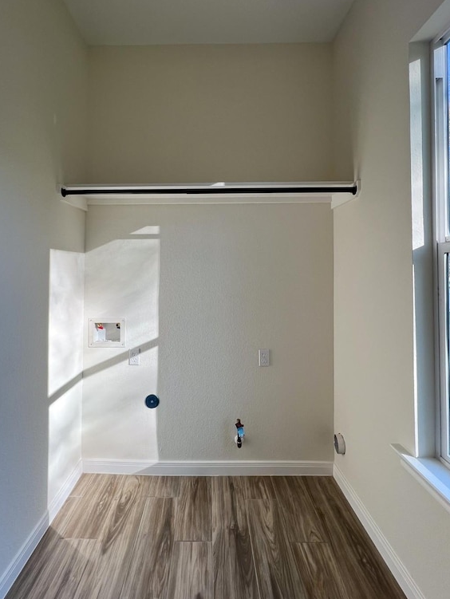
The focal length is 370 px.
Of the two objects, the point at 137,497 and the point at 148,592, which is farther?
the point at 137,497

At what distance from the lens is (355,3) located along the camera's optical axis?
2250mm

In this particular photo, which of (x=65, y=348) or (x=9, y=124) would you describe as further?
(x=65, y=348)

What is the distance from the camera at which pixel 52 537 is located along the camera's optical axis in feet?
6.43

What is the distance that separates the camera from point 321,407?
103 inches

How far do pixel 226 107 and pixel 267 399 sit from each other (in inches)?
82.9

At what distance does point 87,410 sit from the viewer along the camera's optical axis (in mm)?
2612

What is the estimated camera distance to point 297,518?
83.2 inches

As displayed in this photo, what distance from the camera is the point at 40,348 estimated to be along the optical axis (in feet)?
6.45

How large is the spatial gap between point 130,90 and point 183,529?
2.88 m

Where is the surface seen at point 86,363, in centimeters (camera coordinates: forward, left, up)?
(261, 97, -45)

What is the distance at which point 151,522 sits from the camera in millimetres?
2075

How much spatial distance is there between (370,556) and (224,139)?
267cm

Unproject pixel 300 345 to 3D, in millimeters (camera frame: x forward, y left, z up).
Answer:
(2612, -528, -325)

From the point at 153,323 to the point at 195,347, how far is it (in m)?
0.34

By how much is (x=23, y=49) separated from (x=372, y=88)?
5.76 ft

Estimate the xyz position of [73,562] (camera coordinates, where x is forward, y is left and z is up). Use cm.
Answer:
(178, 73, -127)

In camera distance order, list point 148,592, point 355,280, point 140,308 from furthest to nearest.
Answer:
point 140,308 → point 355,280 → point 148,592

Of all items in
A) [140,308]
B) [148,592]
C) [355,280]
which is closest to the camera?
[148,592]

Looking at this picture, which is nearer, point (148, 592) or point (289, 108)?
point (148, 592)

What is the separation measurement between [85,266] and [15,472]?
54.1 inches

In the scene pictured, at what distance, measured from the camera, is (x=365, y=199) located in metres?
2.09

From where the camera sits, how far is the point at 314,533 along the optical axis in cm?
198
